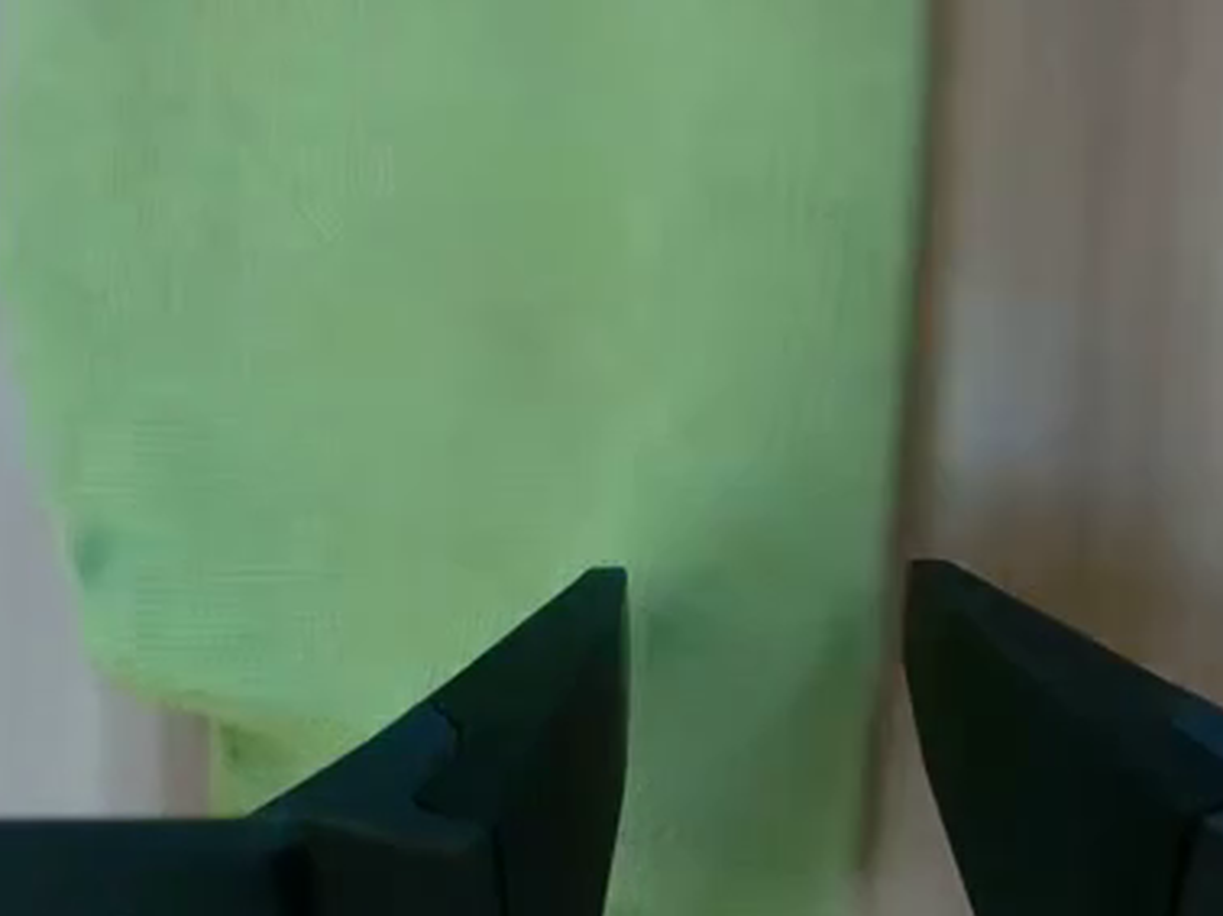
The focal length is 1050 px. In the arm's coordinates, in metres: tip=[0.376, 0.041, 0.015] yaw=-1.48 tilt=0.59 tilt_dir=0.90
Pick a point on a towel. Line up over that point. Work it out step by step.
Towel: at (454, 95)
Going straight down, the gripper lands at: (817, 592)
Gap right in the image ≈ -0.051 m
Gap up in the image ≈ 0.067 m
Image right, in the arm's axes = (cos(yaw), sin(yaw)) = (cos(-1.48), sin(-1.48)) = (0.091, -0.996)
Image up, in the arm's axes = (-sin(yaw), cos(yaw)) = (0.996, 0.091)
Move = gap right * image right + gap up * image up = -0.051 * (0.091, -0.996) + 0.067 * (0.996, 0.091) = (0.062, 0.057) m
New position = tip + move = (0.376, 0.041) + (0.062, 0.057) = (0.438, 0.098) m
Length of the move = sqrt(0.062^2 + 0.057^2) = 0.084 m
Lined up to begin with (within 0.02 m)? 0.084 >= 0.02, so no
